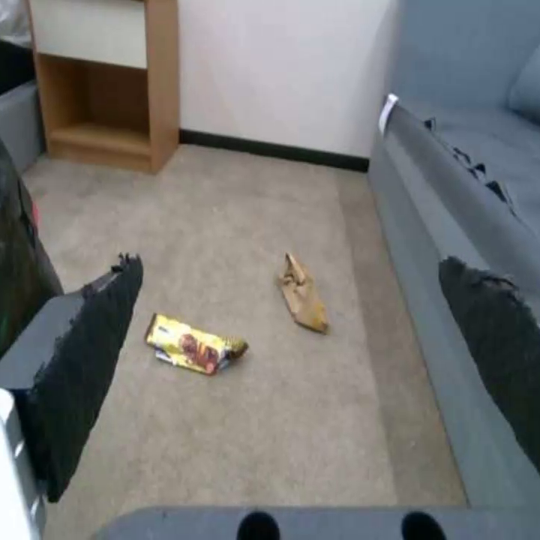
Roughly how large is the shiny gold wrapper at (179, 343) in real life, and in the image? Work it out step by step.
True span ≈ 17.9 cm
Opposite edges: (146, 333), (233, 360)
Span in pixels = √((233 − 146)² + (360 − 333)²) = 91 px
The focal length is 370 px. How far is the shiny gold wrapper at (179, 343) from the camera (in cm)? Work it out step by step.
Distance from the camera = focal length × true span / span in pixels = 370 × 17.9 / 91 = 72.8 cm
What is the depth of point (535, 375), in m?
0.09
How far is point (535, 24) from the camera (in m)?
1.17
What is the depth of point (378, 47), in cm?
140.0
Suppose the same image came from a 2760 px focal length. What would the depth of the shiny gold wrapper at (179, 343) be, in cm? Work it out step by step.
Distance from the camera = focal length × true span / span in pixels = 2760 × 17.9 / 91 = 542.9 cm
